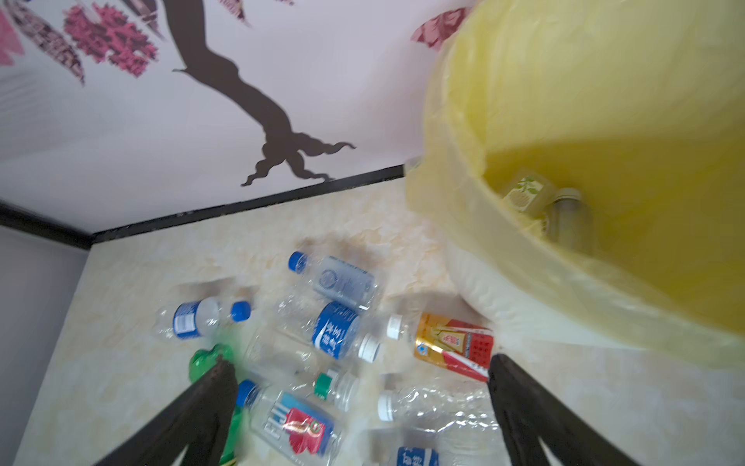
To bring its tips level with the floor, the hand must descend 32.0 centimetres.
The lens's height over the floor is 42.4 centimetres.
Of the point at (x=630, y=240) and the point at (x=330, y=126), the point at (x=630, y=240) is lower.
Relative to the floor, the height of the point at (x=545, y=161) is 8.2 centimetres.
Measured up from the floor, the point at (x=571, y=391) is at 0.0 centimetres.
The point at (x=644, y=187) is 10.6 centimetres above the floor.
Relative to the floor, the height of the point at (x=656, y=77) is 20.1 centimetres.
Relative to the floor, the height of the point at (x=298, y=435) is 5.1 centimetres.
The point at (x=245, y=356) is 0.0 centimetres above the floor.
